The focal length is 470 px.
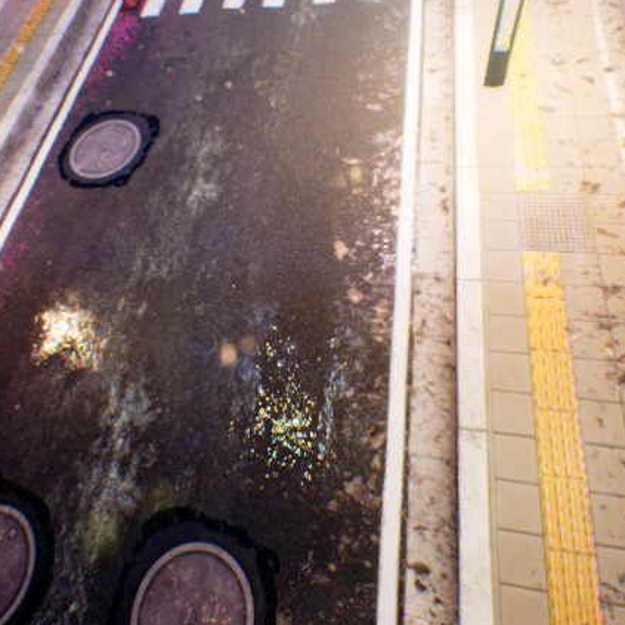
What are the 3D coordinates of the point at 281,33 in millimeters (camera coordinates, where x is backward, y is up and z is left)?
(-6701, 4275, 480)

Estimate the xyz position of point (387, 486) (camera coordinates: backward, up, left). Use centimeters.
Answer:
(-430, -145, -63)

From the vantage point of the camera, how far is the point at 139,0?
7.52 m

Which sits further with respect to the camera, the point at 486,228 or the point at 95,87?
the point at 95,87

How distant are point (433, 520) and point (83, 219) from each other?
205 inches

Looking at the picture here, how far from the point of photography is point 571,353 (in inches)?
167

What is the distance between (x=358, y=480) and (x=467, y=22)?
577cm

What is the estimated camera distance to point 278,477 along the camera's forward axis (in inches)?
176

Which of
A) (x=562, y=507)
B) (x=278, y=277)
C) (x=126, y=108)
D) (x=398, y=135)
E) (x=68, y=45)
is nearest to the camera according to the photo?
(x=562, y=507)

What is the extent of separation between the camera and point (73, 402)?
16.5 ft

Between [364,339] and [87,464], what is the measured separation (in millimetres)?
2954

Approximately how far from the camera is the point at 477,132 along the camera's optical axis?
5234 millimetres

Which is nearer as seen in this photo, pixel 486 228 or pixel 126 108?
pixel 486 228

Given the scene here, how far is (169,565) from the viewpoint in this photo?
14.3 feet

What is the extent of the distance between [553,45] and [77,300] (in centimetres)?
654

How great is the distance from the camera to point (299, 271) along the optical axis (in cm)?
518

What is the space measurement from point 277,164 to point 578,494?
4499 millimetres

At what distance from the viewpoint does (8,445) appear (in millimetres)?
4975

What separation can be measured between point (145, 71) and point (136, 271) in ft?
11.6

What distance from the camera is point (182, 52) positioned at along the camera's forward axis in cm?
689

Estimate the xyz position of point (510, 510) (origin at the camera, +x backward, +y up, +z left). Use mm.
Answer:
(-3914, -1484, -1514)

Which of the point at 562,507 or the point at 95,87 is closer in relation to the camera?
the point at 562,507

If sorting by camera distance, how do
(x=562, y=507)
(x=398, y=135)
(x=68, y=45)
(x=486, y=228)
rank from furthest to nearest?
1. (x=68, y=45)
2. (x=398, y=135)
3. (x=486, y=228)
4. (x=562, y=507)
